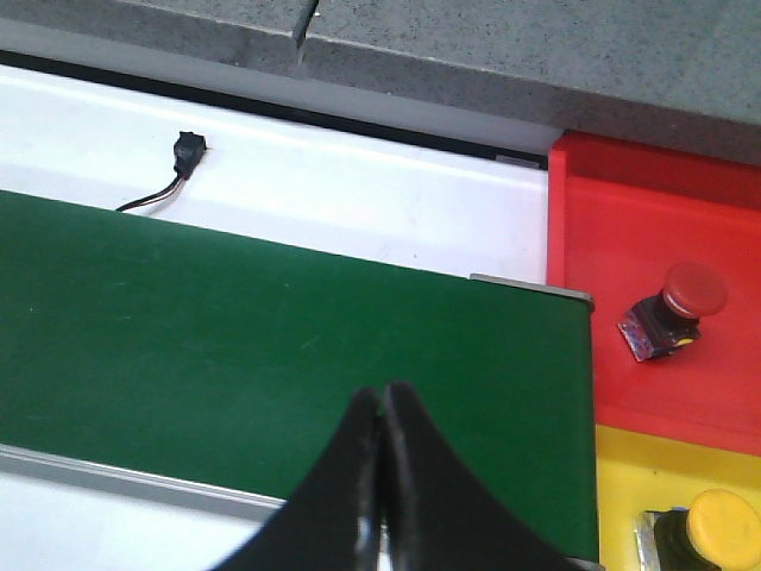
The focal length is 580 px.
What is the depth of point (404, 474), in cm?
8.0
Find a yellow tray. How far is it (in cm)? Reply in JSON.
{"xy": [646, 472], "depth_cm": 37.8}
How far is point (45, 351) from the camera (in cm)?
31.7
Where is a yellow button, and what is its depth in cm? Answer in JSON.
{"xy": [722, 522], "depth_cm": 29.2}
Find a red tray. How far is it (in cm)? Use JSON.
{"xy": [635, 208], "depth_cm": 50.2}
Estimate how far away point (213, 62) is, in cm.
47.5
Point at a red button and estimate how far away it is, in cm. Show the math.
Pixel: (696, 294)
Edge pixels: (664, 290), (727, 290)
Span in pixels = 727 − 664 = 63 px
Physical span ≈ 3.8 cm
Depth = focal length × physical span / span in pixels = 580 × 3.8 / 63 = 35.0 cm
